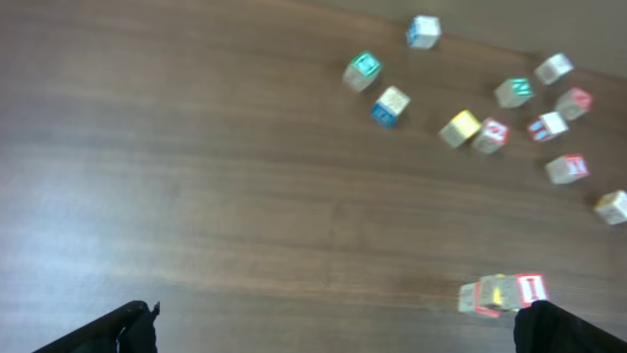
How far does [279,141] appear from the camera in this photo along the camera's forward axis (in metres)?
0.440

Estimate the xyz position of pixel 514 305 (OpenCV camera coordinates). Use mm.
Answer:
(185, 118, 336)

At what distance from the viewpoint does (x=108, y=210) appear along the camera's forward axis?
381mm

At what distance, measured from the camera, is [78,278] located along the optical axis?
1.161ft

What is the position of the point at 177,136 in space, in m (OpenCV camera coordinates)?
(-0.144, -0.042, 0.420)

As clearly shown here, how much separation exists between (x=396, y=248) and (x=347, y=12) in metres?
0.329

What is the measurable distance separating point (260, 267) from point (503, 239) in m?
0.286

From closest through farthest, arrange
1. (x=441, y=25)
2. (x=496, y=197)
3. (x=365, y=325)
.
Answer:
(x=365, y=325) → (x=496, y=197) → (x=441, y=25)

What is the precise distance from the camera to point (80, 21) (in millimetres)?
452

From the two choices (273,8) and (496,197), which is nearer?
(496,197)

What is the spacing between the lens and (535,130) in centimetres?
50.9

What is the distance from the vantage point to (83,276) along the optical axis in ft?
1.166

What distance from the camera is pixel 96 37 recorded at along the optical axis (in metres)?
0.448

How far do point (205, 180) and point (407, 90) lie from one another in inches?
10.95

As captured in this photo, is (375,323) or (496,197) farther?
(496,197)

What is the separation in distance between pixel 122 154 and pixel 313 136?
200 mm

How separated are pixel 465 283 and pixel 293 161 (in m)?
0.235

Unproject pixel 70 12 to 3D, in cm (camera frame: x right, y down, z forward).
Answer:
(-27.2, -18.5, 45.4)

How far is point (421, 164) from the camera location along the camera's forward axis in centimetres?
46.2

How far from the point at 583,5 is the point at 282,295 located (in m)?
0.530

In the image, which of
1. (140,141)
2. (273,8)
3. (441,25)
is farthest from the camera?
(441,25)

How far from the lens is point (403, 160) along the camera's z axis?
460 millimetres
